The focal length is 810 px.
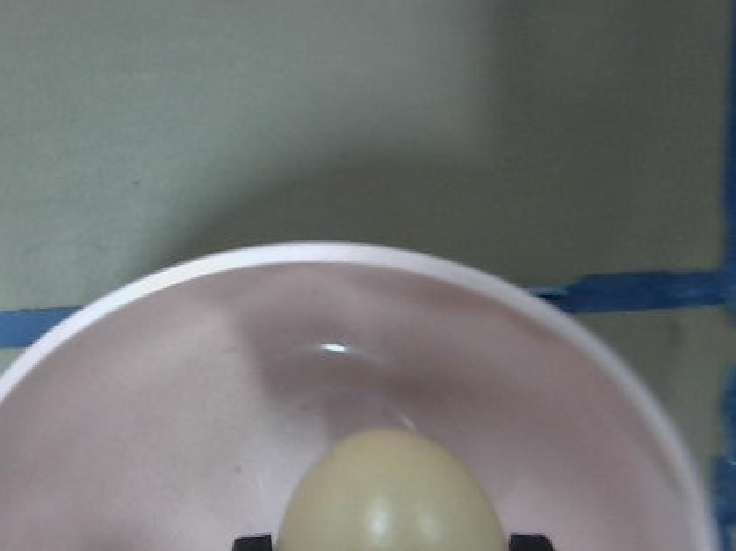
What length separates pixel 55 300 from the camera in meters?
0.204

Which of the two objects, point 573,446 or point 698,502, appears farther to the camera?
point 573,446

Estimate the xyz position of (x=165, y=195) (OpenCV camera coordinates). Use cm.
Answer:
(-5.0, -2.0, 19.9)

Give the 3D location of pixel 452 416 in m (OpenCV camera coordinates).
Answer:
(0.021, 0.035, 0.200)

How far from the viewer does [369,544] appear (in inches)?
5.38

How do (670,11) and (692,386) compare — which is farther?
(692,386)

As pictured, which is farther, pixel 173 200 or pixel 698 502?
pixel 173 200

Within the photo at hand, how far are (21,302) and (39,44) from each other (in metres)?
0.064

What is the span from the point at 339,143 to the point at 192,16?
0.045 meters

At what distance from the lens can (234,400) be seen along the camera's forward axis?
0.200m

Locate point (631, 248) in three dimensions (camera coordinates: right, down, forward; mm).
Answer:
(65, -7, 205)

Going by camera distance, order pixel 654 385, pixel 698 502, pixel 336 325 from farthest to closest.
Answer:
1. pixel 654 385
2. pixel 336 325
3. pixel 698 502

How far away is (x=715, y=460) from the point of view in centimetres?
21.8

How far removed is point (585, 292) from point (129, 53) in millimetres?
126

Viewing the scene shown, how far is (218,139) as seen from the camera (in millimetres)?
197

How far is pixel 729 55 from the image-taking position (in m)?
0.196

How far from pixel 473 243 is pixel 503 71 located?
42 millimetres

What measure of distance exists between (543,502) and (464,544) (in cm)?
6.3

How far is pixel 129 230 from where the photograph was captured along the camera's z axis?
0.201 m

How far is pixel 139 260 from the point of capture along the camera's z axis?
0.203 metres

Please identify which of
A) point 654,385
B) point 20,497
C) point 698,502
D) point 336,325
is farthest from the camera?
point 654,385

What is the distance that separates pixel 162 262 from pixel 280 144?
4.2 cm

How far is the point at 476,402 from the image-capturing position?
0.196m
